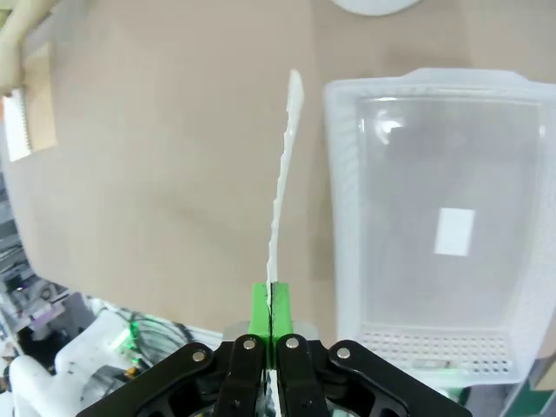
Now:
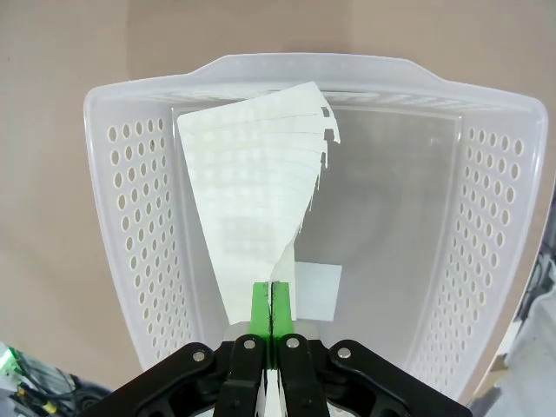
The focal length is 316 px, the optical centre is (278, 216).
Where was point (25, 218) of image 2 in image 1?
[206, 188]
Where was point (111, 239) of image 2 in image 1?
[337, 180]
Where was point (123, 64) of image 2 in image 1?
[313, 67]
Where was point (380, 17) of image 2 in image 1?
[486, 39]
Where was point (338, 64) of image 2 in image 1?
[478, 75]
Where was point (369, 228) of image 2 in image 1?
[489, 183]
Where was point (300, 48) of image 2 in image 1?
[439, 61]
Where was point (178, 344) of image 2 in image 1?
[351, 278]
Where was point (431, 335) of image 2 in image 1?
[533, 267]
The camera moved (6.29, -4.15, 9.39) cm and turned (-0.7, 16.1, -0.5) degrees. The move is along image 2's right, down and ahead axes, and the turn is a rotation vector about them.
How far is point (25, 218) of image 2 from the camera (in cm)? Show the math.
Same point in image 1: (206, 188)
Lens distortion: too large to triangulate
Depth ≈ 24.0 cm
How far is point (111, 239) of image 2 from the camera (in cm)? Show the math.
Same point in image 1: (337, 180)
Lens distortion: too large to triangulate
Depth ≈ 14.6 cm
